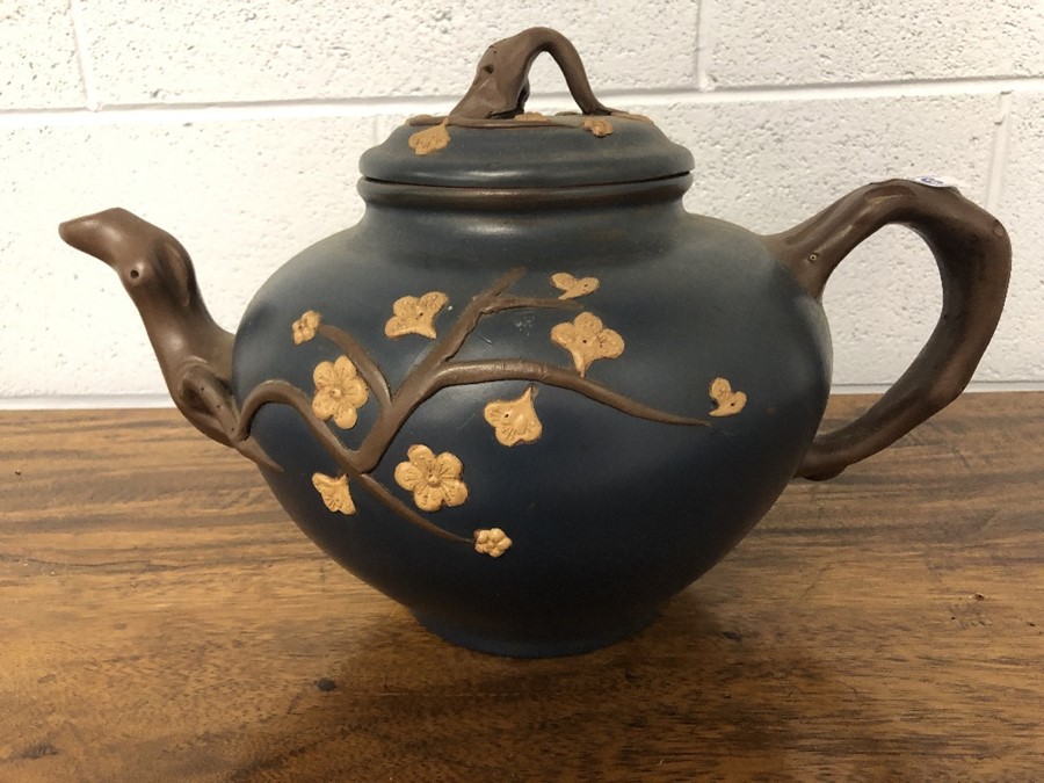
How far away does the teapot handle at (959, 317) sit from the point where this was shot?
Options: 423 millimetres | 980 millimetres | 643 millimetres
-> 643 millimetres
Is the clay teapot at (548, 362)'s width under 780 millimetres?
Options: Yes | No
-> Yes
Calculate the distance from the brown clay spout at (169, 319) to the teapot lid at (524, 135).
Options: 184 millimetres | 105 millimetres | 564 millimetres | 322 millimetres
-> 184 millimetres
